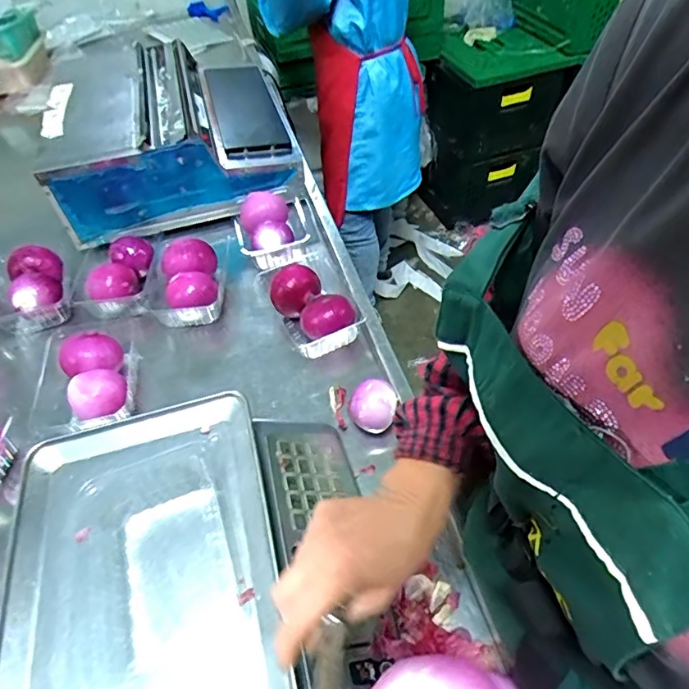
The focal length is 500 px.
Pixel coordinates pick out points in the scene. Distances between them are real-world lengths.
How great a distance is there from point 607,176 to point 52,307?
0.792 meters

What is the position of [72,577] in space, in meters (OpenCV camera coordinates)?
(-0.249, 0.213, 0.458)

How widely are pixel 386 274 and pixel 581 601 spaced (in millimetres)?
1693

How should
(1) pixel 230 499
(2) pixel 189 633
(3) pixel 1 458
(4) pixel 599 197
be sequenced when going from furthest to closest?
(3) pixel 1 458, (1) pixel 230 499, (2) pixel 189 633, (4) pixel 599 197

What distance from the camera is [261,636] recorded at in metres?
0.407

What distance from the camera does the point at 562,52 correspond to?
1846 millimetres

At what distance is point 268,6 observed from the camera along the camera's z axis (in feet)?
4.424

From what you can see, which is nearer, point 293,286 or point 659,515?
point 659,515

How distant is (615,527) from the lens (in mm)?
205

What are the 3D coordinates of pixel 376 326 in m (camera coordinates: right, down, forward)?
(0.045, -0.026, 0.693)

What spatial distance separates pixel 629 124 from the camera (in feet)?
0.715

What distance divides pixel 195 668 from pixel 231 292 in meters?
0.552

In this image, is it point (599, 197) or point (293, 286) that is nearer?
point (599, 197)

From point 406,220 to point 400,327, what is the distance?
26.67 inches

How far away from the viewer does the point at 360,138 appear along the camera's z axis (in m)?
1.319

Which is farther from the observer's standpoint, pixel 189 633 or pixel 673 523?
pixel 189 633

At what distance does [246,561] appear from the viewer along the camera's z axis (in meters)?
0.445

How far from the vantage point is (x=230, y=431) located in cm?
52.6

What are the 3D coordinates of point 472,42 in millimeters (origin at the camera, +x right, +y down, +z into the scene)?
(528, -1252, 2076)

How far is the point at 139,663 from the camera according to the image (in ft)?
1.338

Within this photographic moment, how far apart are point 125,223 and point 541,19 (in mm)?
1867

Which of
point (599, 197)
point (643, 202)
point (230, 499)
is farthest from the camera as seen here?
point (230, 499)

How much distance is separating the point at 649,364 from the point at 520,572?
20.3 centimetres
